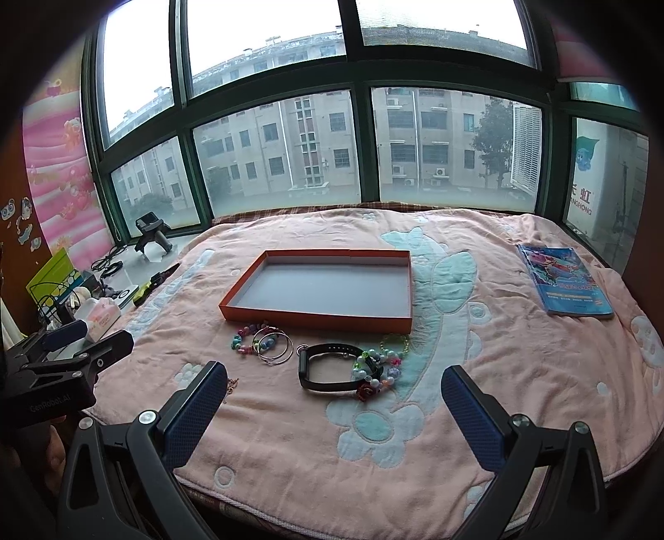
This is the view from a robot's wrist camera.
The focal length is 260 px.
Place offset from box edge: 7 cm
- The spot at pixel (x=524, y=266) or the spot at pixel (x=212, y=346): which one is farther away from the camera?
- The spot at pixel (x=524, y=266).
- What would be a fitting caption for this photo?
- Bracelets and an open box lie on a pink quilt beside a wide window.
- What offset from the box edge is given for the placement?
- 7 cm
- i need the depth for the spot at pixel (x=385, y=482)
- 0.176 meters.
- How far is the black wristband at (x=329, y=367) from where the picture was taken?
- 0.303 meters.
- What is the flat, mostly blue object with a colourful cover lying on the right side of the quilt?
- A book or magazine
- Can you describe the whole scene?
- A pink quilt with floral patterns covers a surface in front of large green-framed windows, with a shallow open box, some bracelets and a book on it. Dark gripper jaws reach in from the bottom, and assorted items sit on a ledge at the left. Outside the windows there is a grey multi-storey building.
